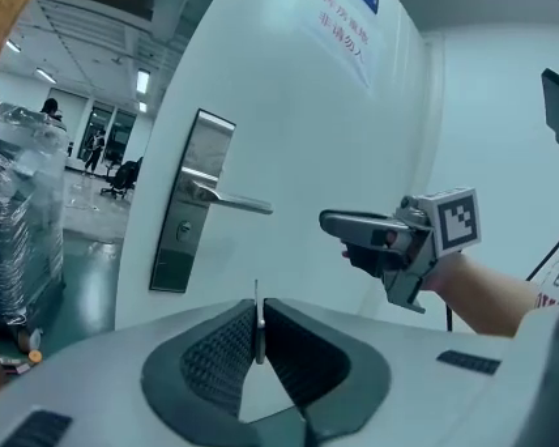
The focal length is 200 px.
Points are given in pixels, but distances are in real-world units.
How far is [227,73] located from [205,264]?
1.172 ft

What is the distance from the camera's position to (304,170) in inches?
17.37

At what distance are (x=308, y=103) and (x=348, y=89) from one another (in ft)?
0.520

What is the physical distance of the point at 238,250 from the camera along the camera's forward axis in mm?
401

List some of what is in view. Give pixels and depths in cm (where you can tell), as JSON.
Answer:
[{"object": "lock plate", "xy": [183, 203], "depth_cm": 30.0}, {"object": "lever handle", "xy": [227, 198]}, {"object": "door", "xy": [269, 106], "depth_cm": 34.3}, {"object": "key", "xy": [259, 326]}]

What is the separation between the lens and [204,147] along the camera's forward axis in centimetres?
29.0

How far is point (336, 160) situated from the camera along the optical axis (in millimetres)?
490

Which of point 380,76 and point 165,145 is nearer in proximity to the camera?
point 165,145

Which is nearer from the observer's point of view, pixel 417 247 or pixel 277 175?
pixel 417 247

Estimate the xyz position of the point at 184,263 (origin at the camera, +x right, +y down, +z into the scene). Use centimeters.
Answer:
(-17.0, 7.5, 33.2)

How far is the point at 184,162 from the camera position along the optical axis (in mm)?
279

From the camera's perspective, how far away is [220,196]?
1.029 ft

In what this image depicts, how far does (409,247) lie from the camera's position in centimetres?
22.1

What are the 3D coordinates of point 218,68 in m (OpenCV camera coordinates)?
(-0.098, -0.262, 0.266)

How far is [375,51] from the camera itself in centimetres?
47.2

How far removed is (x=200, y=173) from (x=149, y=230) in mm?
129

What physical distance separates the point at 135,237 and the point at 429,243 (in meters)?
0.410

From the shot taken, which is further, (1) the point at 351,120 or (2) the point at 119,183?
(2) the point at 119,183
